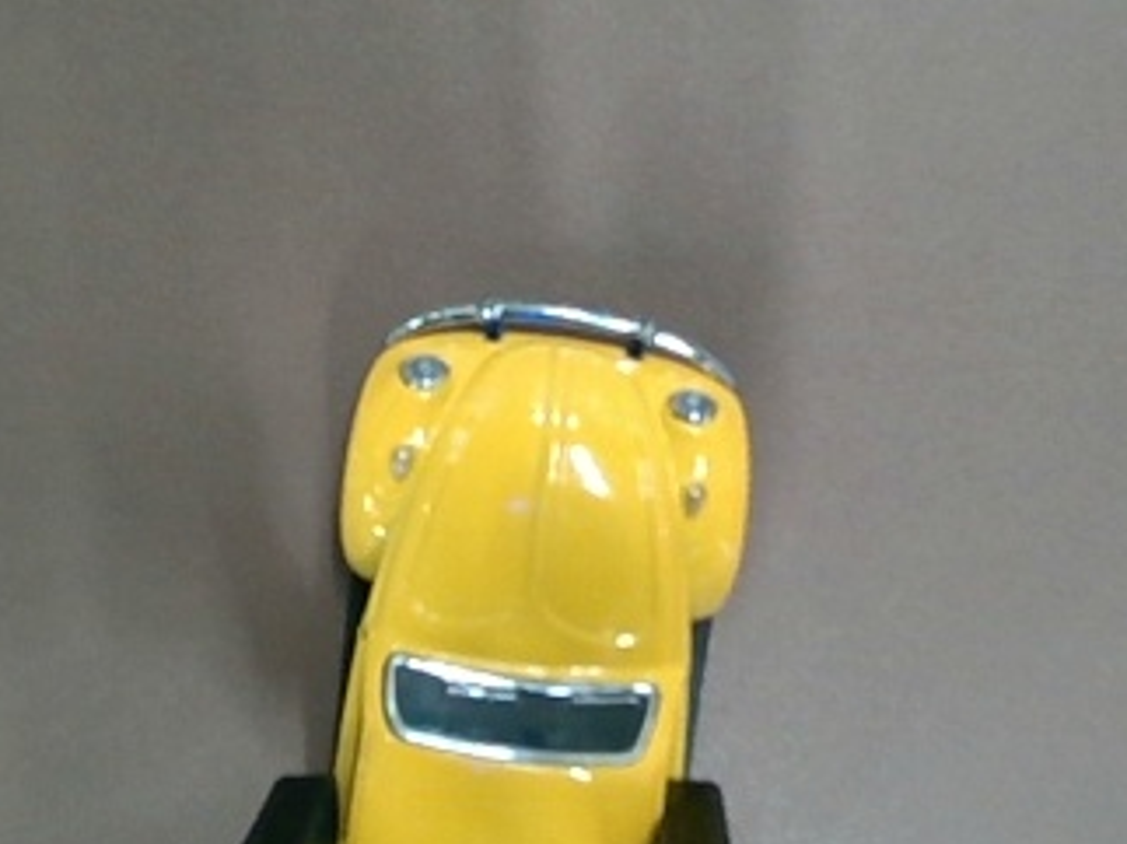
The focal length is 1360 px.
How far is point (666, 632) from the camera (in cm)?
14.8
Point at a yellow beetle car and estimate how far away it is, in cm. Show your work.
Pixel: (551, 457)
Opposite edges: (340, 728), (686, 746)
Size in pixels = sqrt((686 - 340)^2 + (746 - 728)^2) = 346 px
Physical size: about 3.8 cm
Depth = focal length * physical size / size in pixels = 1360 * 3.8 / 346 = 14.9 cm
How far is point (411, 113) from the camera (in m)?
0.165
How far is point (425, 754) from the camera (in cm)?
14.3
